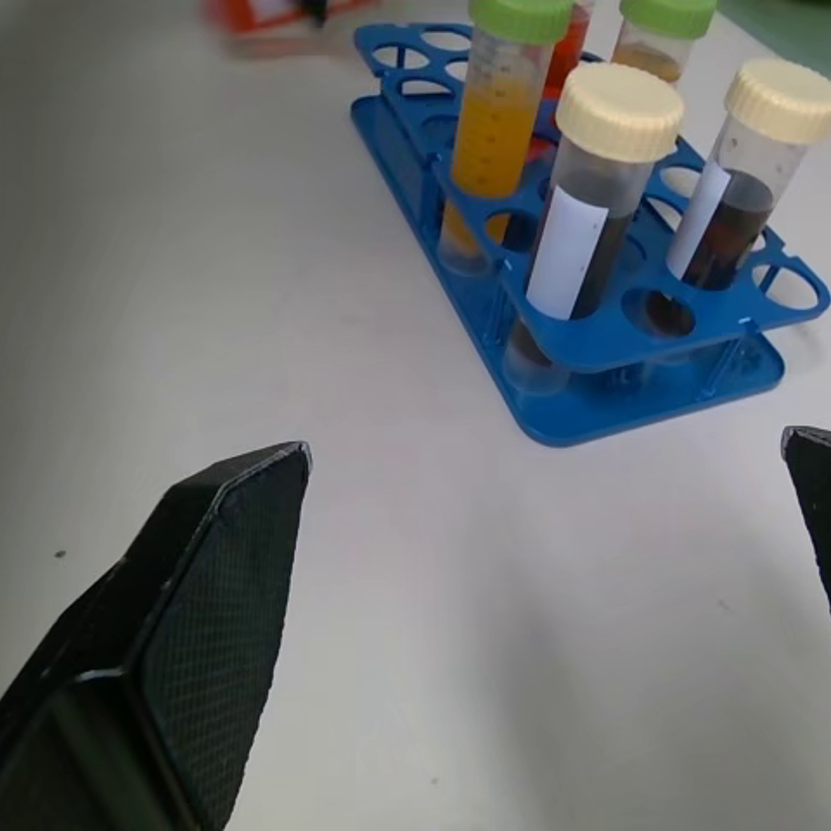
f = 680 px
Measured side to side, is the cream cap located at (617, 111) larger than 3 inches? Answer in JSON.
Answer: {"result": false}
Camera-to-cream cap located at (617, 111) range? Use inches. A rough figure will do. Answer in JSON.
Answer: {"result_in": 7}
